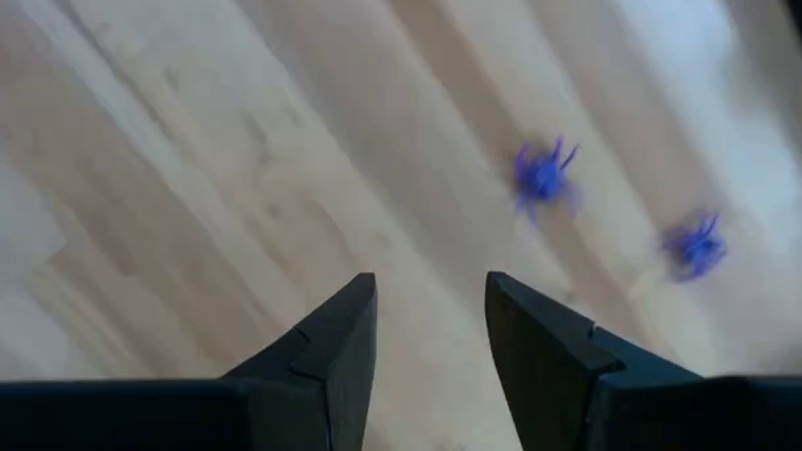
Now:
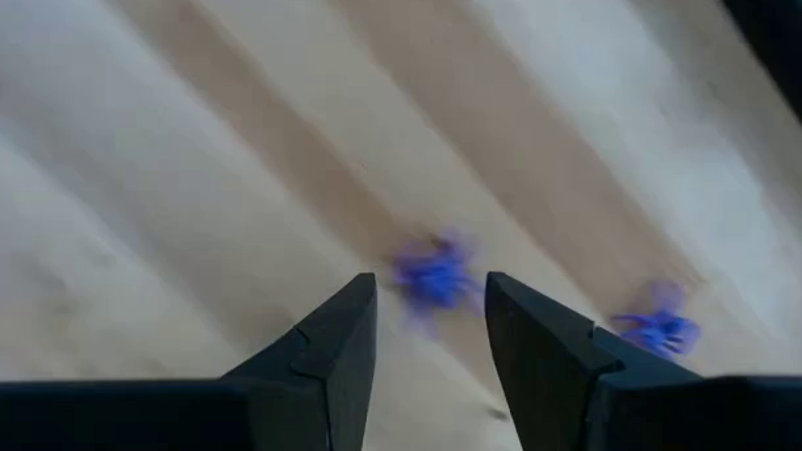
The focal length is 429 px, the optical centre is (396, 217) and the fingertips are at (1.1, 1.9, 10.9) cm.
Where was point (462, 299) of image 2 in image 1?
[559, 196]
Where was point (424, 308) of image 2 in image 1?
[529, 200]
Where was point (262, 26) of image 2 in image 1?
out of view
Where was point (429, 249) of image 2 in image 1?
[538, 152]
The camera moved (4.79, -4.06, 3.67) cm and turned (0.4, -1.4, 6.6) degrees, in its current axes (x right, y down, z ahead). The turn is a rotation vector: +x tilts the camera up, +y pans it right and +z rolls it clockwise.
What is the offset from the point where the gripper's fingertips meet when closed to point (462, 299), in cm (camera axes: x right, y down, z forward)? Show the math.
In image 1: (559, 196)
Lens distortion: small
Corrected for the turn = (559, 196) rotated by (-0.4, 1.4, -6.6) degrees = (568, 179)
Shift in y = 179 − 299 = -120 px
Pixels from centre = 179 − 217 = -38 px
Depth = (focal length × move down − pixels from centre × move ahead) / shift = (429 × (-4.06) − (-38) × 3.67) / (-120) = (-1741.74 − (-139.46)) / (-120) = -1602.28 / (-120) = 13.4 cm
Right of the camera = (x − centre x) × depth / focal length = (462 − 396) × 13.4 / 429 = 2.1 cm
Down from the camera = (y − centre y) × depth / focal length = (299 − 217) × 13.4 / 429 = 2.6 cm
Offset = (right, down, depth) − fingertips = (2.1, 2.6, 13.4) − (1.1, 1.9, 10.9) = (1.0, 0.7, 2.5) cm
Between the fingers? no
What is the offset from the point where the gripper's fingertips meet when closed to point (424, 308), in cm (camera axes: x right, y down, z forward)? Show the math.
In image 1: (529, 200)
Lens distortion: small
Corrected for the turn = (529, 200) rotated by (-0.4, 1.4, -6.6) degrees = (538, 187)
Shift in y = 187 − 308 = -121 px
Pixels from centre = 187 − 217 = -30 px
Depth = (focal length × move down − pixels from centre × move ahead) / shift = (429 × (-4.06) − (-30) × 3.67) / (-121) = (-1741.74 − (-110.1)) / (-121) = -1631.64 / (-121) = 13.5 cm
Right of the camera = (x − centre x) × depth / focal length = (424 − 396) × 13.5 / 429 = 0.9 cm
Down from the camera = (y − centre y) × depth / focal length = (308 − 217) × 13.5 / 429 = 2.9 cm
Offset = (right, down, depth) − fingertips = (0.9, 2.9, 13.5) − (1.1, 1.9, 10.9) = (-0.2, 1.0, 2.6) cm
Between the fingers? no
